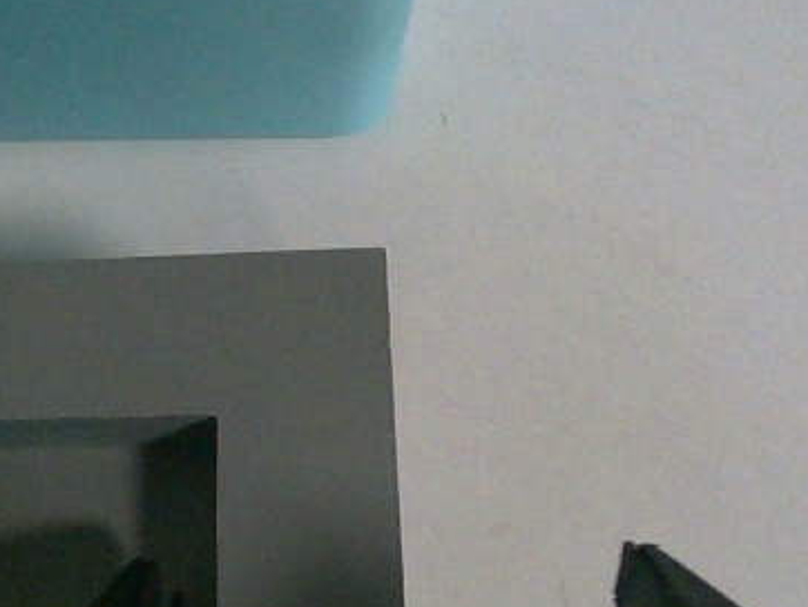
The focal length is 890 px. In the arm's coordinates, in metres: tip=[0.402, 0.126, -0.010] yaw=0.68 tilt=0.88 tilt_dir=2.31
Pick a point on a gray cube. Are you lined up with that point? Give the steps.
Gray cube: pixel (302, 344)
Spot straight below the gripper: (350, 576)
Gap right in the picture ≈ -0.005 m
Gap up in the picture ≈ 0.024 m
Picture right, in the arm's axes = (cos(yaw), sin(yaw)) = (cos(0.68), sin(0.68)) = (0.778, 0.629)
Picture up, in the arm's axes = (-sin(yaw), cos(yaw)) = (-0.629, 0.778)
Move = gap right × picture right + gap up × picture up = -0.005 × (0.778, 0.629) + 0.024 × (-0.629, 0.778) = (-0.019, 0.016) m
New position = tip + move = (0.402, 0.126) + (-0.019, 0.016) = (0.383, 0.142) m
Length of the move = √((-0.019)² + 0.016²) = 0.025 m
Lined up (within 0.02 m)? 0.025 ≥ 0.02, so no
